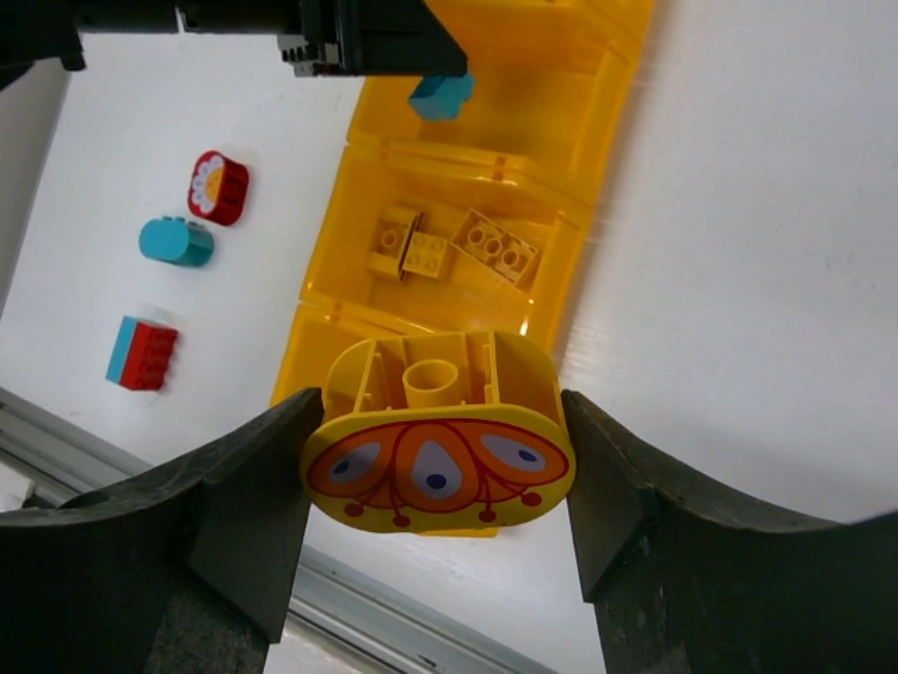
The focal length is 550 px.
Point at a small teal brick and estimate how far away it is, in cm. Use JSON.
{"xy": [438, 98], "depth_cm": 35.5}
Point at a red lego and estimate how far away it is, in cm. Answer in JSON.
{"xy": [219, 183], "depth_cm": 49.8}
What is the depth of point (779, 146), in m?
0.374
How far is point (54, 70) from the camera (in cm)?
64.5
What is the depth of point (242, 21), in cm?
28.0
